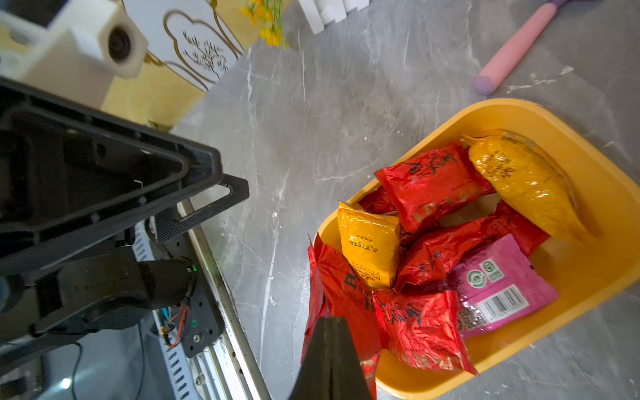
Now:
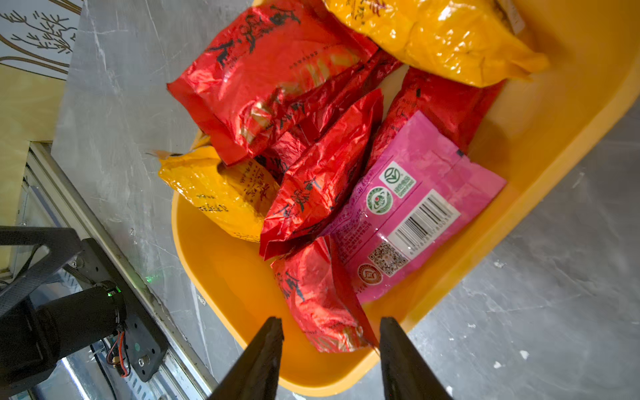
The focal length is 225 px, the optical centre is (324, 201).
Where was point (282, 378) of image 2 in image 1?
[379, 378]
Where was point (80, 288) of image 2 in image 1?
[152, 257]
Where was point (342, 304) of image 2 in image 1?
[452, 337]
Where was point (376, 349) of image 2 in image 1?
[469, 374]
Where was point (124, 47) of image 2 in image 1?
[271, 92]
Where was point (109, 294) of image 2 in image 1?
[188, 269]
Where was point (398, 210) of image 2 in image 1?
[488, 289]
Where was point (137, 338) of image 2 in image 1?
[197, 316]
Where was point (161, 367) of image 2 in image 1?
[207, 349]
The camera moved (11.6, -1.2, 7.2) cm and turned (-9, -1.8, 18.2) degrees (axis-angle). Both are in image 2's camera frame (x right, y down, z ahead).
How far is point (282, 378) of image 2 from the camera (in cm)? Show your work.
In image 1: (379, 378)
Lens distortion: small, but non-square pixels can throw off triangulation
Depth by eye ≈ 13.6 cm
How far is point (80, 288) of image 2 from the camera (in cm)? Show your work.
In image 1: (152, 257)
Lens distortion: small
Without the rotation = (152, 257) rotated by (9, 1.8, -18.2) degrees = (189, 267)
Shift in x = 189 − 80 = 109 px
Pixels from centre = 189 − 324 = -135 px
Depth = (focal length × move right − pixels from centre × move ahead) / shift = (225 × 11.6 − (-135) × 7.2) / 109 = (2610 − (-972)) / 109 = 3582 / 109 = 32.9 cm
